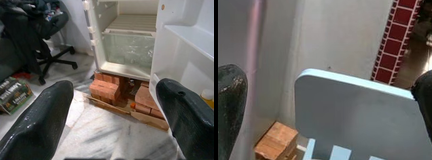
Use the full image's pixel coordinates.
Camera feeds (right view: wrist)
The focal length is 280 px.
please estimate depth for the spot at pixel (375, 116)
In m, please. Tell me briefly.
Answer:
From the viewpoint of this photo, the spot at pixel (375, 116) is 0.609 m away.
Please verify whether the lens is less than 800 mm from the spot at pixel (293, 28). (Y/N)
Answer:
N
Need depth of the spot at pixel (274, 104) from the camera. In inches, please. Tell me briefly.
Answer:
The range from the camera to the spot at pixel (274, 104) is 40.8 in.
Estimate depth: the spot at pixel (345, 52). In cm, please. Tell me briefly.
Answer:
The range from the camera to the spot at pixel (345, 52) is 96.9 cm.
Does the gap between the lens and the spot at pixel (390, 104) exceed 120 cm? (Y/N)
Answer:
N
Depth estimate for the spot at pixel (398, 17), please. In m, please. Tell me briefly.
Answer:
The z-distance from the camera to the spot at pixel (398, 17) is 0.857 m.
